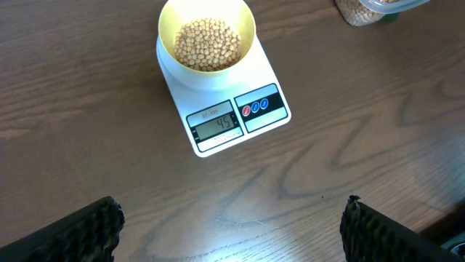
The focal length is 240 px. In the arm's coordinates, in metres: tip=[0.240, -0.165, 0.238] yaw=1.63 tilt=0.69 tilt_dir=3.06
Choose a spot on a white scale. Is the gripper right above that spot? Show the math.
White scale: pixel (231, 105)
Spot straight below the gripper: (213, 193)
Gap right in the image ≈ 0.021 m
Gap up in the image ≈ 0.122 m
Image right, in the arm's axes = (cos(yaw), sin(yaw)) = (cos(1.63), sin(1.63)) = (-0.059, 0.998)
Image up, in the arm's axes = (-sin(yaw), cos(yaw)) = (-0.998, -0.059)
Move = gap right × image right + gap up × image up = 0.021 × (-0.059, 0.998) + 0.122 × (-0.998, -0.059) = (-0.123, 0.014) m
Target = tip + move = (0.240, -0.165) + (-0.123, 0.014) = (0.117, -0.151) m
Distance to move = √((-0.123)² + 0.014²) = 0.124 m
Lined up (within 0.02 m)? 0.124 ≥ 0.02, so no
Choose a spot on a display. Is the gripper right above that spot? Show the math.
Display: pixel (221, 124)
Spot straight below the gripper: (213, 193)
Gap right in the image ≈ 0.009 m
Gap up in the image ≈ 0.095 m
Image right, in the arm's axes = (cos(yaw), sin(yaw)) = (cos(1.63), sin(1.63)) = (-0.059, 0.998)
Image up, in the arm's axes = (-sin(yaw), cos(yaw)) = (-0.998, -0.059)
Move = gap right × image right + gap up × image up = 0.009 × (-0.059, 0.998) + 0.095 × (-0.998, -0.059) = (-0.095, 0.003) m
Target = tip + move = (0.240, -0.165) + (-0.095, 0.003) = (0.145, -0.162) m
Distance to move = √((-0.095)² + 0.003²) = 0.095 m
Lined up (within 0.02 m)? 0.095 ≥ 0.02, so no
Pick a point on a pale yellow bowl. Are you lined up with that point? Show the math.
Pale yellow bowl: pixel (176, 14)
Spot straight below the gripper: (213, 193)
Gap right in the image ≈ -0.056 m
Gap up in the image ≈ 0.227 m
Image right, in the arm's axes = (cos(yaw), sin(yaw)) = (cos(1.63), sin(1.63)) = (-0.059, 0.998)
Image up, in the arm's axes = (-sin(yaw), cos(yaw)) = (-0.998, -0.059)
Move = gap right × image right + gap up × image up = -0.056 × (-0.059, 0.998) + 0.227 × (-0.998, -0.059) = (-0.223, -0.069) m
Target = tip + move = (0.240, -0.165) + (-0.223, -0.069) = (0.017, -0.234) m
Distance to move = √((-0.223)² + (-0.069)²) = 0.233 m
Lined up (within 0.02 m)? 0.233 ≥ 0.02, so no
